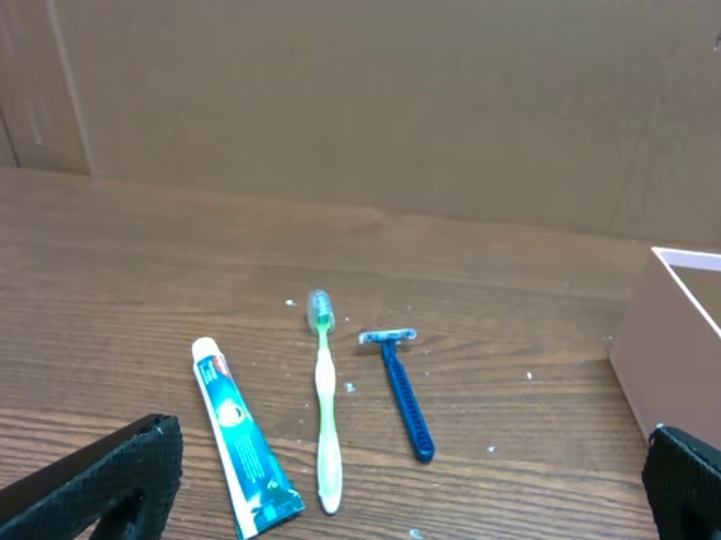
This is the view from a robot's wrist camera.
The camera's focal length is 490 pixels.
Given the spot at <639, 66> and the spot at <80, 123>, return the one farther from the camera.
The spot at <80, 123>, it's more distant.
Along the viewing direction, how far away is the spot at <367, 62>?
0.539 m, roughly.
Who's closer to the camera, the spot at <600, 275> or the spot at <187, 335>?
The spot at <187, 335> is closest.
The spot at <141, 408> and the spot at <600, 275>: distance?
It's about 0.442 m.
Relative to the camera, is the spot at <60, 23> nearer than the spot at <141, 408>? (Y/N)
N
